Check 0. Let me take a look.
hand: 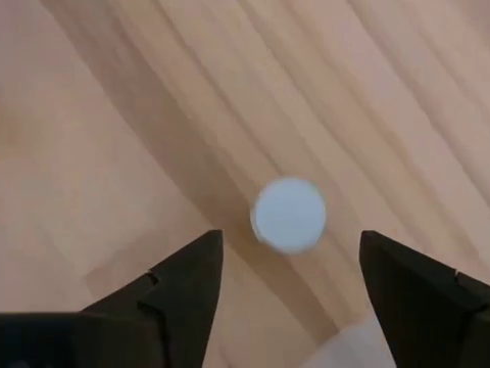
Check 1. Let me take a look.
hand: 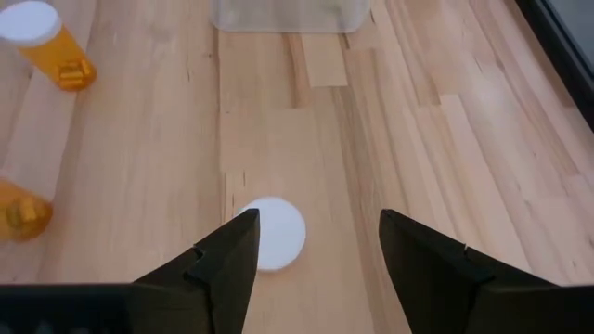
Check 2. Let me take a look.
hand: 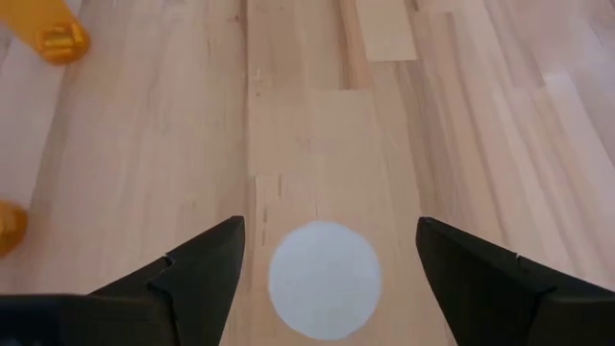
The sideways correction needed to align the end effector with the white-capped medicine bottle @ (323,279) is 0.4 centimeters left.
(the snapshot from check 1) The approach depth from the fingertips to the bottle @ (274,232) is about 6.3 centimeters.
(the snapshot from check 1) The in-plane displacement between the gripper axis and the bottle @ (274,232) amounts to 2.3 centimeters left and 4.4 centimeters down.
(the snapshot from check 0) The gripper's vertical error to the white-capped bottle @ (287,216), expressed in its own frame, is 0.5 centimeters up.
